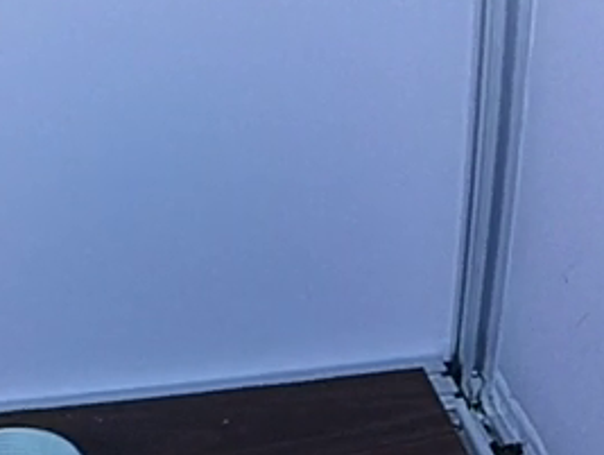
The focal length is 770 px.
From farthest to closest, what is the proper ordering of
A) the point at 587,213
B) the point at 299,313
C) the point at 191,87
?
1. the point at 299,313
2. the point at 191,87
3. the point at 587,213

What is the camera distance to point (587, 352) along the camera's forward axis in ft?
1.465

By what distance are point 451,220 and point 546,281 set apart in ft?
0.333

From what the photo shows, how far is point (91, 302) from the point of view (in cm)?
55.3

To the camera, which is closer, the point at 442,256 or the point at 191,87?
the point at 191,87

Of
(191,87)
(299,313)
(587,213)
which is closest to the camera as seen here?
(587,213)

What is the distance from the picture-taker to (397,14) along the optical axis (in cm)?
51.3

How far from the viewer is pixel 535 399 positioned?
0.524m

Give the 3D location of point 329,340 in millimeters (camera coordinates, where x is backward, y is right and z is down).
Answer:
(-597, 21, 89)

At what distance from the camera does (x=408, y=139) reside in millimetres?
548

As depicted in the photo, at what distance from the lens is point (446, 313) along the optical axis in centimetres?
60.8

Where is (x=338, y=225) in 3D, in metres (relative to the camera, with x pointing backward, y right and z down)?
(-0.564, 0.026, -0.002)

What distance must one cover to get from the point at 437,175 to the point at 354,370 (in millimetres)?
168

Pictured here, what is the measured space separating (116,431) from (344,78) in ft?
0.965

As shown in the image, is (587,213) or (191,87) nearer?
(587,213)

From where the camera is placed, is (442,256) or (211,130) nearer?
(211,130)

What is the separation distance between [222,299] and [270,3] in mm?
219

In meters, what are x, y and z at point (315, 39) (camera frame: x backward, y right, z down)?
(-0.511, 0.009, -0.127)

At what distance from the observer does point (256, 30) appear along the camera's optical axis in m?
0.502

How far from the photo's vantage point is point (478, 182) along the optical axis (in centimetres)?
55.3

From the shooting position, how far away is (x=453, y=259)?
0.591 metres

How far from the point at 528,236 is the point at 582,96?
0.407 ft

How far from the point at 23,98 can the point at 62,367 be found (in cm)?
20.9
